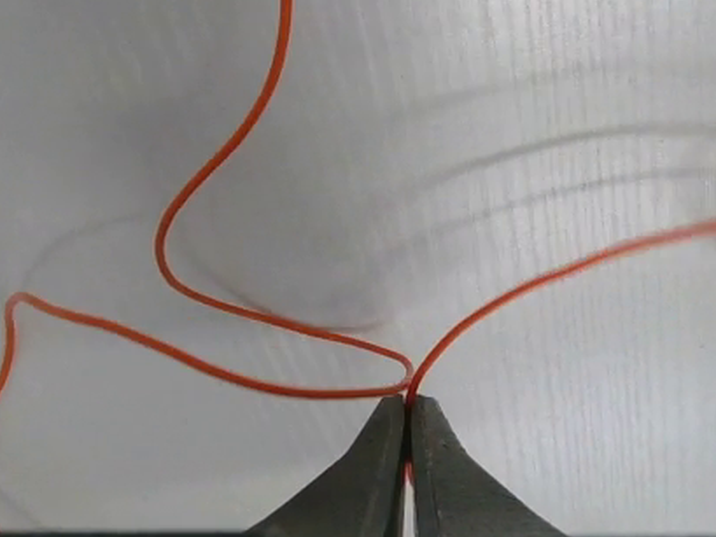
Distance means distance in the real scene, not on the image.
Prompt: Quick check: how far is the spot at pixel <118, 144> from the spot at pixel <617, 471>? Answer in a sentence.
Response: The distance is about 16.4 cm.

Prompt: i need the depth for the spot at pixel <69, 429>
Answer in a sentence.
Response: It's about 19.4 cm away.

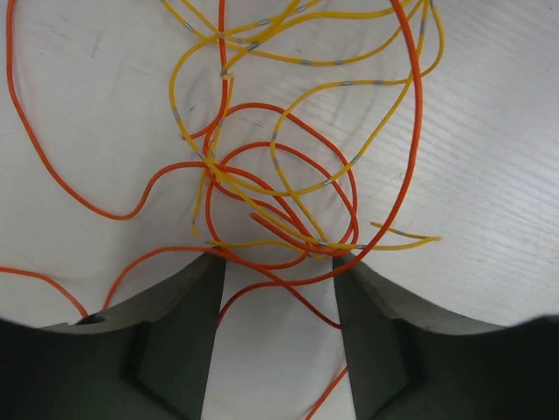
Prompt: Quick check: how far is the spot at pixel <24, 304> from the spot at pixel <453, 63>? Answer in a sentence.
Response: The distance is about 21.5 cm.

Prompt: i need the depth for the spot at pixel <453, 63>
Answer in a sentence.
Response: It's about 13.3 cm away.

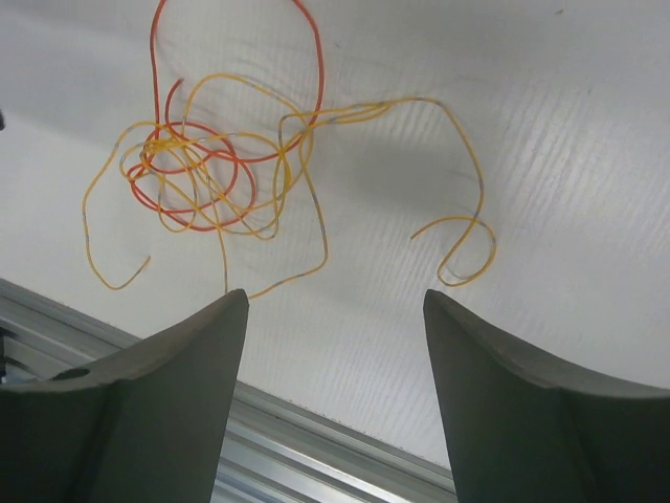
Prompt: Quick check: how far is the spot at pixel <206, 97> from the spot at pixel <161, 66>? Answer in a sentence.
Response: The distance is about 3.3 cm.

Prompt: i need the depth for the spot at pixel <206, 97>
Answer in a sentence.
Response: It's about 23.7 cm away.

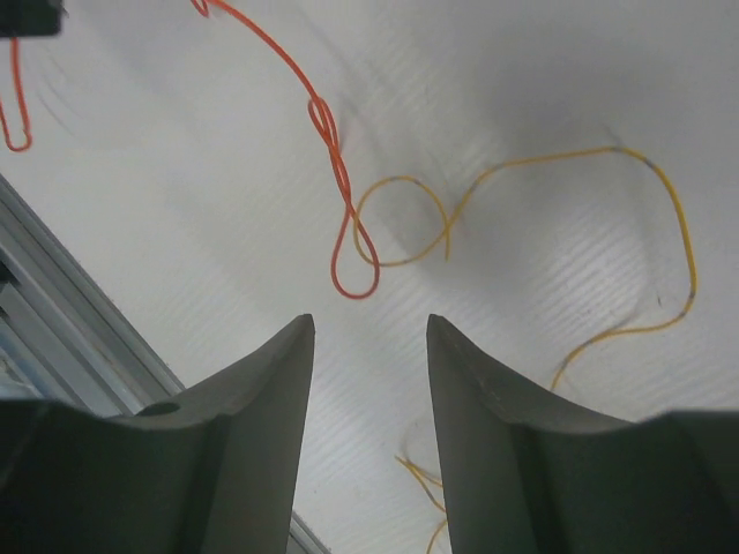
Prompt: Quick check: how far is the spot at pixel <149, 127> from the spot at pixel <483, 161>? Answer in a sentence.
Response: The distance is about 16.3 cm.

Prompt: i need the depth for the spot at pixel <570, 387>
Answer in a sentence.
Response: It's about 19.8 cm away.

